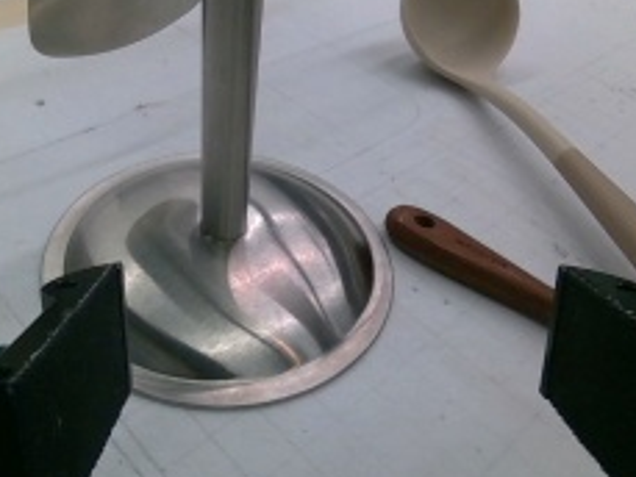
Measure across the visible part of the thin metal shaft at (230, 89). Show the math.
Real size ≈ 1.6 cm
Opposite edges: (205, 89), (255, 90)
Size in the image = √((255 − 205)² + (90 − 89)²) = 50 px
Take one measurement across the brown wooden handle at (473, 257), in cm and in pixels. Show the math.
Real size ≈ 2.0 cm
Opposite edges: (459, 282), (482, 244)
Size in the image = √((482 − 459)² + (282 − 244)²) = 44 px
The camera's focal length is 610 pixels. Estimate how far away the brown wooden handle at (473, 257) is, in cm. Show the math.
Depth = focal length × real size ÷ size in the image = 610 × 2.0 ÷ 44 = 27.7 cm
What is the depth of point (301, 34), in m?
0.419
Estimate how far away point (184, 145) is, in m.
0.318
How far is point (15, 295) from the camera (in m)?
0.240
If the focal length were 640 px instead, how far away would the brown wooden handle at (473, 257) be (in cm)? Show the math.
Depth = focal length × real size ÷ size in the image = 640 × 2.0 ÷ 44 = 29.1 cm
